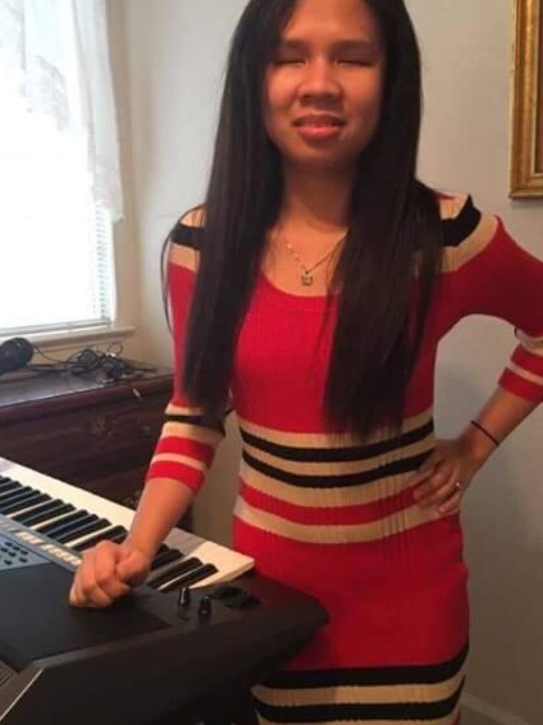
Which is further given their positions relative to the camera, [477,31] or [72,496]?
[477,31]

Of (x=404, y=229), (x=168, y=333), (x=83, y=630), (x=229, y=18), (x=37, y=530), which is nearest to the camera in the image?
(x=83, y=630)

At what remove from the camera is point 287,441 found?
0.95 meters

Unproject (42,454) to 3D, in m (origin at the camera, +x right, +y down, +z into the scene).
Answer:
(-0.54, 0.22, 1.89)

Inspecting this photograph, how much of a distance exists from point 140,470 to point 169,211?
0.80m

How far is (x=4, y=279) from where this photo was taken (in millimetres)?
2293

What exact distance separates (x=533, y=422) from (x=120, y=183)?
1404 mm

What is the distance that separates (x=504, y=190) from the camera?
5.25 ft

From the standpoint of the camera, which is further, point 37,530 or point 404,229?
point 37,530

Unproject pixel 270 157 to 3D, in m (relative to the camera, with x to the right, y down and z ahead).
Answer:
(0.00, -0.26, 0.98)

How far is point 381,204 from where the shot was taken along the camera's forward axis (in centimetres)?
93

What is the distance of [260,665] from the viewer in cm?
80

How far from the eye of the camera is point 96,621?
0.79m

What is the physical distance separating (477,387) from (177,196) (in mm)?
1120

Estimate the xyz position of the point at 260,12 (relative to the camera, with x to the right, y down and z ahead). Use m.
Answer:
(-0.01, -0.41, 0.90)

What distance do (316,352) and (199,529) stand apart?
172 centimetres

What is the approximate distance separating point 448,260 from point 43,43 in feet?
5.41

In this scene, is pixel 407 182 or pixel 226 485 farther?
pixel 226 485

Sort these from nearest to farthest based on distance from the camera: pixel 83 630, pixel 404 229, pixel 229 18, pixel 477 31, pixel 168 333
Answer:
1. pixel 83 630
2. pixel 404 229
3. pixel 477 31
4. pixel 229 18
5. pixel 168 333

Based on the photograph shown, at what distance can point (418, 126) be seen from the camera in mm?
943

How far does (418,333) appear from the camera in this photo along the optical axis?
0.92 metres

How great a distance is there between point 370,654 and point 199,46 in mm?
1789

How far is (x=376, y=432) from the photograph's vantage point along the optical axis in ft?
3.04
